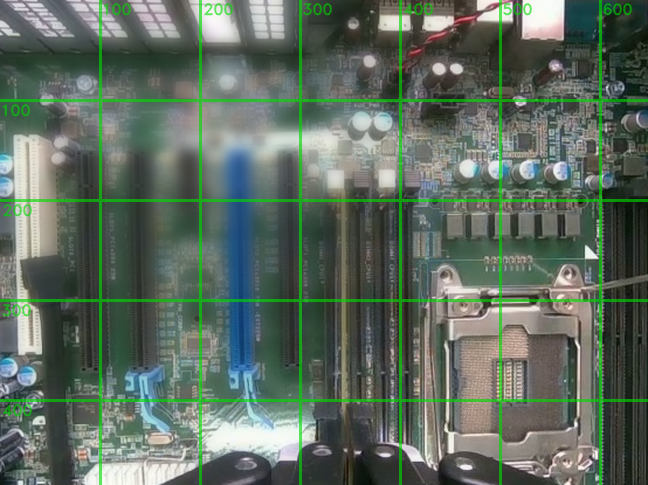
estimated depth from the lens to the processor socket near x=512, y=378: 8 in
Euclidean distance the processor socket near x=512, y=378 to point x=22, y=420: 8 in
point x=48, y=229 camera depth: 7 in
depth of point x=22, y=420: 7 in
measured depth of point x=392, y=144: 8 in
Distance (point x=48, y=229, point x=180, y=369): 3 in
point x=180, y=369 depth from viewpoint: 8 in
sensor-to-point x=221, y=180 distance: 8 in
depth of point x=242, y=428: 8 in
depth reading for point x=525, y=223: 8 in
